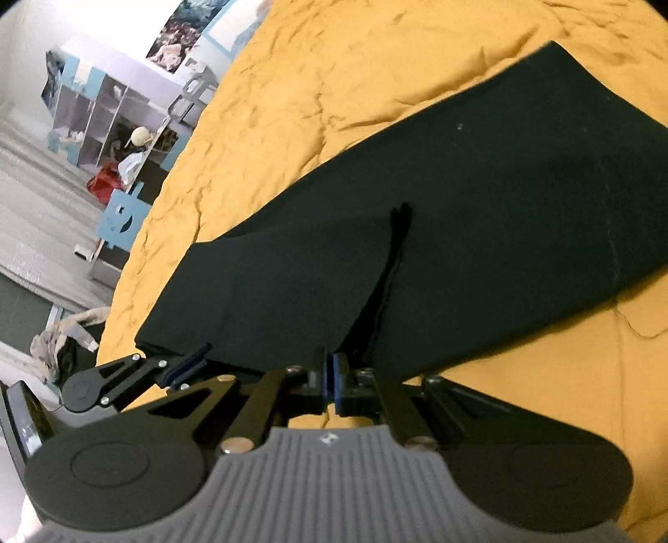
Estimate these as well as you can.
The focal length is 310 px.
### Find the depth of the bedspread @ <334, 83>.
About 0.423 meters from the camera.

### At which pixel can you see a red bag, and how far away, in meters?
<105, 183>, 2.295 meters

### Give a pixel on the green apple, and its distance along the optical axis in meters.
No green apple in view, so I can't say.

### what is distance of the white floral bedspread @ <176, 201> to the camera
No white floral bedspread in view, so I can't say.

